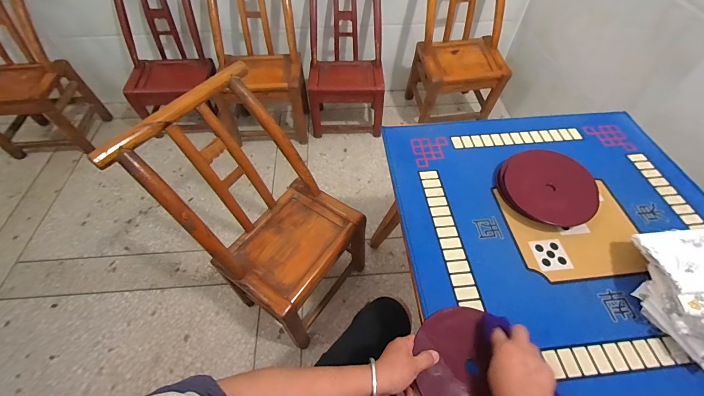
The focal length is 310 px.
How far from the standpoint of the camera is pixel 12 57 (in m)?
1.467

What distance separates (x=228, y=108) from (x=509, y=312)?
1.507 metres

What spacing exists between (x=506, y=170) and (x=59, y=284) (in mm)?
1665

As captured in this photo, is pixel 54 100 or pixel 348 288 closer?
pixel 348 288

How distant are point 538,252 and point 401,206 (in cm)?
28.1

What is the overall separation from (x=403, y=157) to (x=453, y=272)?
30.2 centimetres

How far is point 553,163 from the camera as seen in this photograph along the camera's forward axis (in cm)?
68.8

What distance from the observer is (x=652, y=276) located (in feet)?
1.831

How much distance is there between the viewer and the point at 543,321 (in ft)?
1.747

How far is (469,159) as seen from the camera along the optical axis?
76.0 centimetres

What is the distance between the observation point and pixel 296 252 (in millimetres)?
940

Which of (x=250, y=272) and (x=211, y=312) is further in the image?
(x=211, y=312)

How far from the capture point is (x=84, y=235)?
1.385 meters

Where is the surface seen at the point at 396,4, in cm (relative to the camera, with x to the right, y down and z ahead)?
(22.3, -97.1, 156.5)

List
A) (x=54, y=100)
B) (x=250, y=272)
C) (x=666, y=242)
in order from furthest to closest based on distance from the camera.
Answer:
(x=54, y=100), (x=250, y=272), (x=666, y=242)

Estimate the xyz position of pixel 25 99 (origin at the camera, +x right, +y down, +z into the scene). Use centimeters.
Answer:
(-149.0, -44.8, 142.0)

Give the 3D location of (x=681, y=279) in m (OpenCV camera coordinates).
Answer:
(0.510, 0.126, 0.483)

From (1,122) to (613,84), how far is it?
2784 millimetres

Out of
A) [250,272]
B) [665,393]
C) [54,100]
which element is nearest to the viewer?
[665,393]

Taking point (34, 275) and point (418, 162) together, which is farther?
point (34, 275)

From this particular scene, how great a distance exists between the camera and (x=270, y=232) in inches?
38.33

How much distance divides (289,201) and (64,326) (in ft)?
3.185

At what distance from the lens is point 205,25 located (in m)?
1.522
